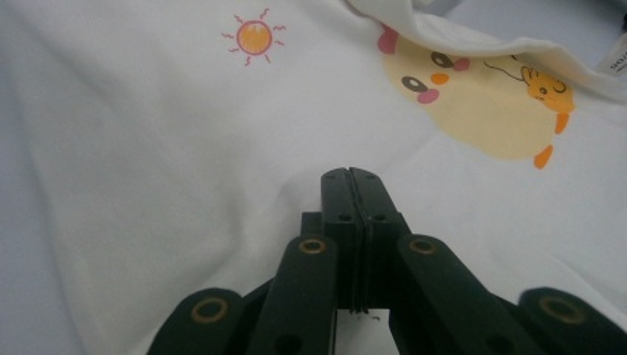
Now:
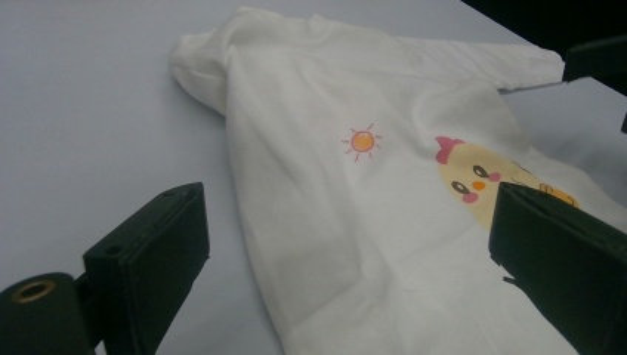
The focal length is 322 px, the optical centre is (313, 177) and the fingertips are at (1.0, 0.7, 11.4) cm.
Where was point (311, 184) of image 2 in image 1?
[136, 98]
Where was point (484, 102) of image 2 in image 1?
out of view
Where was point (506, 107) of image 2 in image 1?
out of view
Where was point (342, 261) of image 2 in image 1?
[198, 226]
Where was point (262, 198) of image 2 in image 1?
[59, 138]
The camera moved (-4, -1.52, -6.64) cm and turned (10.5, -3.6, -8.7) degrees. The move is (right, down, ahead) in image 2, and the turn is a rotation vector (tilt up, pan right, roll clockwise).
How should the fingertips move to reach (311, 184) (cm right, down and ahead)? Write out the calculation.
Same point in image 1: (136, 98)
Lens distortion: small
With the camera's turn undone = (136, 98) rotated by (-10.5, 3.6, 8.7) degrees = (175, 137)
Parallax in x = 175 - 311 = -136 px
Pixels from centre = 175 - 313 = -138 px
Depth = (focal length * move right - pixels from centre * move ahead) / parallax = (322 * (-4) - (-138) * (-6.64)) / (-136) = (-1288 - 916.32) / (-136) = -2204.32 / (-136) = 16.2 cm
Right of the camera = (x - centre x) * depth / focal length = (311 - 313) * 16.2 / 322 = -0.1 cm
Down from the camera = (y - centre y) * depth / focal length = (184 - 177) * 16.2 / 322 = 0.4 cm
From the fingertips = (right, down, depth) - fingertips = (-0.1, 0.4, 16.2) - (1.0, 0.7, 11.4) = (-1.1, -0.3, 4.8) cm
Between the fingers? no
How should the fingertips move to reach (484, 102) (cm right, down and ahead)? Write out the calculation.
Same point in image 1: out of view, so can't triangulate
Estimated depth ~ 27.0 cm
Right of the camera = (x - centre x) * depth / focal length = (484 - 313) * 27.0 / 322 = 14.3 cm
Down from the camera = (y - centre y) * depth / focal length = (102 - 177) * 27.0 / 322 = -6.3 cm
From the fingertips = (right, down, depth) - fingertips = (14.3, -6.3, 27.0) - (1.0, 0.7, 11.4) = (13.3, -7.0, 15.6) cm
Between the fingers? no
